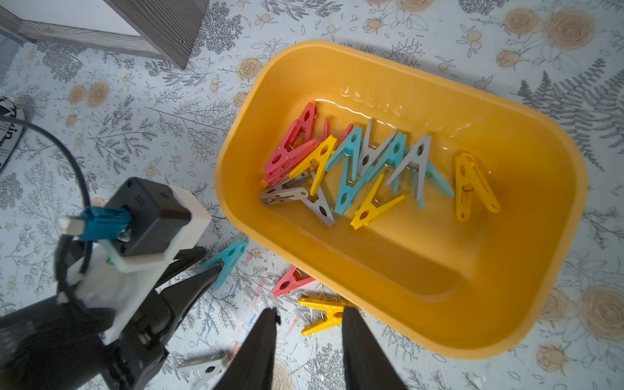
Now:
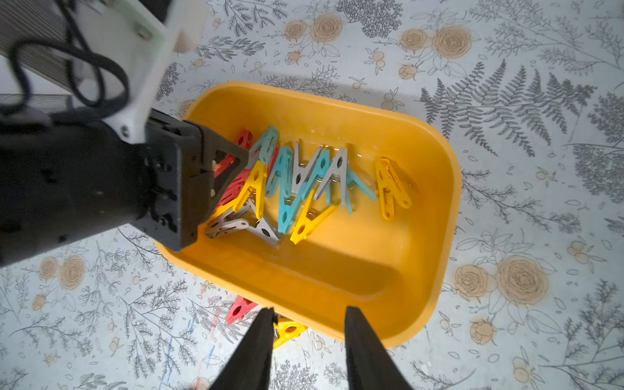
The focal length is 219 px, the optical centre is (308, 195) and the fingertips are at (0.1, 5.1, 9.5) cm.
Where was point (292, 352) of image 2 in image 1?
[335, 337]
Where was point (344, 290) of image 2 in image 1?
[400, 285]
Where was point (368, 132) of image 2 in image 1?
[458, 120]
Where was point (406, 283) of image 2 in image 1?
[475, 293]
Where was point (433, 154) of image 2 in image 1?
[546, 158]
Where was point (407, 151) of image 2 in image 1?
[503, 150]
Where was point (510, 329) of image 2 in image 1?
[585, 362]
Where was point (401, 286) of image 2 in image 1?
[468, 294]
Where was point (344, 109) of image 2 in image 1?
[438, 87]
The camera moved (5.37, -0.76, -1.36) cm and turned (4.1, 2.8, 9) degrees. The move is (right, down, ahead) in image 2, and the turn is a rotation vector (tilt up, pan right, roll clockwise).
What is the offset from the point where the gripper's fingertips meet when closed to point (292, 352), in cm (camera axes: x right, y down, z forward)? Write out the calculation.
Same point in image 1: (335, 337)
Lens distortion: small
Without the rotation = (335, 337) rotated by (-4.1, -2.8, -9) degrees = (349, 354)
Disparity in x = 349 − 292 = 57 px
Pixels from centre = 349 − 308 = 41 px
Depth = (focal length × move right − pixels from centre × move ahead) / disparity = (219 × 5.37 − 41 × (-1.36)) / 57 = (1176.03 − (-55.76)) / 57 = 1231.79 / 57 = 21.6 cm
Right of the camera ≈ -1.7 cm
Down from the camera ≈ 14.5 cm
From the fingertips = (right, down, depth) − fingertips = (-1.7, 14.5, 21.6) − (0.1, 5.1, 9.5) = (-1.8, 9.4, 12.1) cm
Is that point where the fingertips would close? no
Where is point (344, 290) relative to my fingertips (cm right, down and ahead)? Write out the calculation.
Same point in image 1: (400, 285)
Lens distortion: small
Without the rotation = (400, 285) rotated by (-4.1, -2.8, -9) degrees = (404, 287)
Disparity in x = 404 − 344 = 60 px
Pixels from centre = 404 − 308 = 96 px
Depth = (focal length × move right − pixels from centre × move ahead) / disparity = (219 × 5.37 − 96 × (-1.36)) / 60 = (1176.03 − (-130.56)) / 60 = 1306.59 / 60 = 21.8 cm
Right of the camera ≈ 3.6 cm
Down from the camera ≈ 8.8 cm
From the fingertips = (right, down, depth) − fingertips = (3.6, 8.8, 21.8) − (0.1, 5.1, 9.5) = (3.5, 3.7, 12.3) cm
Is that point where the fingertips would close? no
